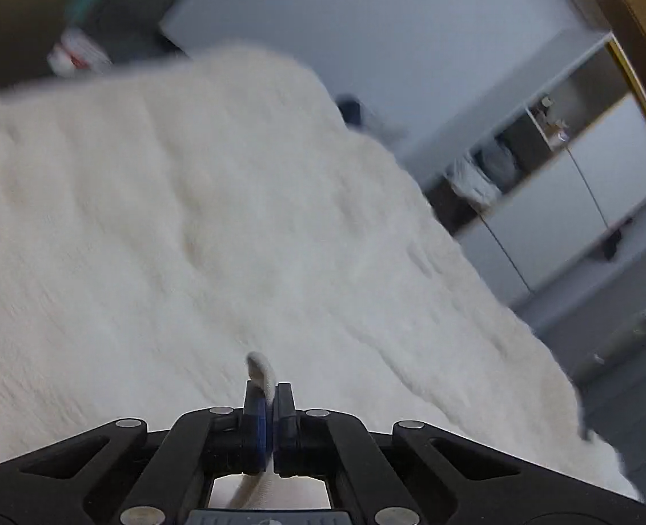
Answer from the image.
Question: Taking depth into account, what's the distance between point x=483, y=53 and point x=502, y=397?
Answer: 174.4 centimeters

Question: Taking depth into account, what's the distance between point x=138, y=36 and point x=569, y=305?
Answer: 284.7 centimeters

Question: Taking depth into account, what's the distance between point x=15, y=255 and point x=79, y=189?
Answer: 10.1 centimeters

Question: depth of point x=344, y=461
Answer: 7.8 centimeters

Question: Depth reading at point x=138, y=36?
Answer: 195.8 centimeters

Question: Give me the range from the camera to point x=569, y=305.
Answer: 222.4 centimeters

